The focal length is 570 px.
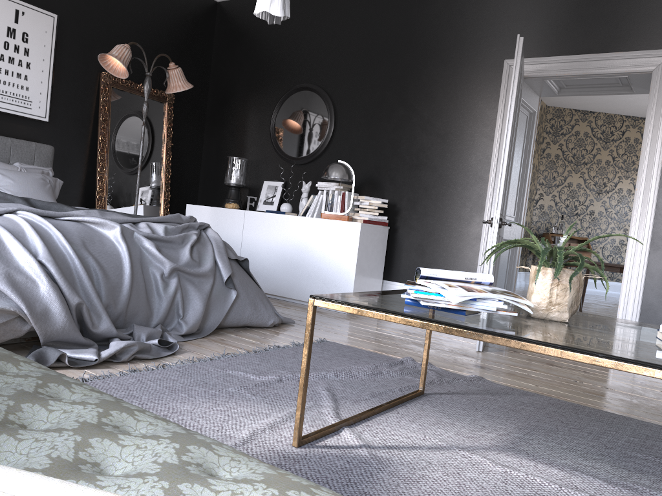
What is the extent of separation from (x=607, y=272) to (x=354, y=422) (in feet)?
38.3

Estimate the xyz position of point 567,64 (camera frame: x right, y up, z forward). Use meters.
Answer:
(2.06, 1.70, 5.00)

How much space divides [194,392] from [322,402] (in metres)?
0.58

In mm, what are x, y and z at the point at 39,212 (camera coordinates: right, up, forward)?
(-1712, 274, 3369)

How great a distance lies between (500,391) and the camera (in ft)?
10.6

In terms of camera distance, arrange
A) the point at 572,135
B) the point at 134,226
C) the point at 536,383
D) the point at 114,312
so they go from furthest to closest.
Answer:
the point at 572,135
the point at 134,226
the point at 536,383
the point at 114,312

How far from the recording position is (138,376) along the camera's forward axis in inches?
107

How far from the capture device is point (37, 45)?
5.54 m

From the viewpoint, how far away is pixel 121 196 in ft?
21.1

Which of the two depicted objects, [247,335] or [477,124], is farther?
[477,124]

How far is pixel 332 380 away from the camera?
3.04 metres

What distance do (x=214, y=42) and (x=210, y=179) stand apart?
1765 millimetres

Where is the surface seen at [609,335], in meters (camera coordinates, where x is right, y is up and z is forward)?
(0.92, -0.25, 1.89)

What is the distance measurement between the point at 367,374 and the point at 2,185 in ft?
11.8

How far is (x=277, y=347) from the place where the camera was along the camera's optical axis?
3666 millimetres

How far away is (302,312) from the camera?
17.3 ft

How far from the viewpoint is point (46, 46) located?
562cm

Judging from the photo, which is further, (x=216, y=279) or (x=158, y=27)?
(x=158, y=27)

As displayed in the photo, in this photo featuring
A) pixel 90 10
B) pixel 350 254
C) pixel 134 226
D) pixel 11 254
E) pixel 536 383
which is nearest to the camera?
pixel 11 254

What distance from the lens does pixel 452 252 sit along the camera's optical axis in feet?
18.3

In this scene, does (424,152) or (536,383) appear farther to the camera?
(424,152)

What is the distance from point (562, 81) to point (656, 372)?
178 inches

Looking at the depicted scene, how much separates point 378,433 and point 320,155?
4531mm
